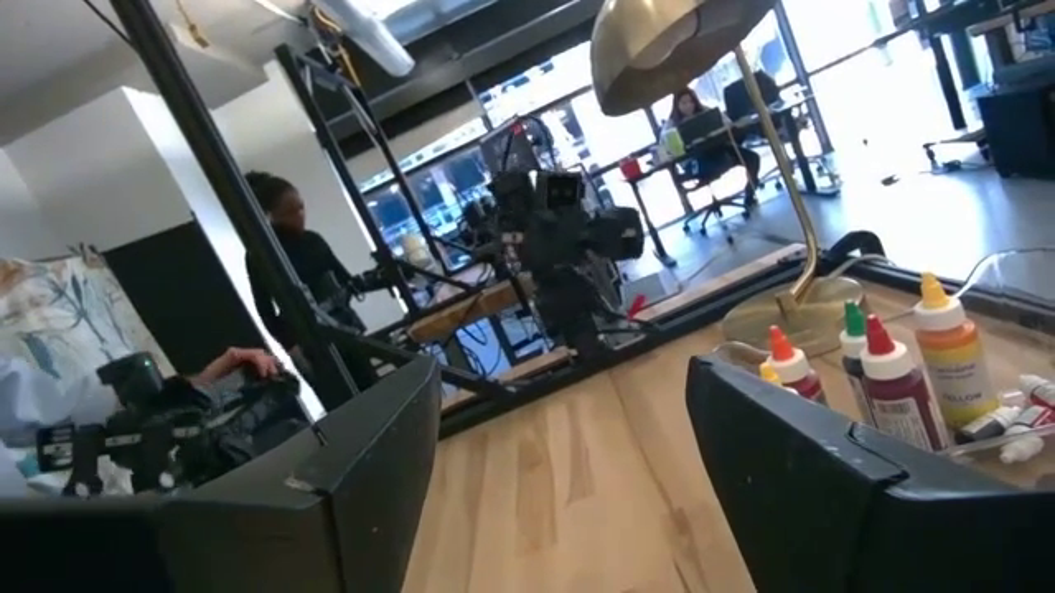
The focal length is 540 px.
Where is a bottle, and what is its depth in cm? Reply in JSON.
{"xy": [947, 331], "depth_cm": 36.6}
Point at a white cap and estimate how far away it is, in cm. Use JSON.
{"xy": [892, 364], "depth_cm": 34.0}
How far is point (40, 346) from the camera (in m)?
2.072
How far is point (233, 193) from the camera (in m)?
0.704
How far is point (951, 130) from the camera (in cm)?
357.3
